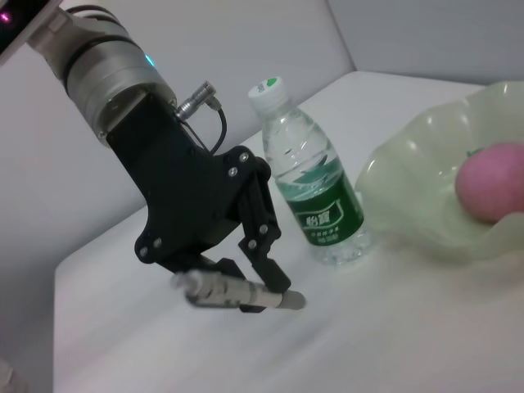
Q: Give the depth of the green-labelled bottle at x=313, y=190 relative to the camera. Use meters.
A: Around 0.414 m.
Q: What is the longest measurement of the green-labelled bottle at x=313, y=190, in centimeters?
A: Around 17.9 cm.
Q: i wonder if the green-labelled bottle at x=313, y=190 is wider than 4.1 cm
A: Yes.
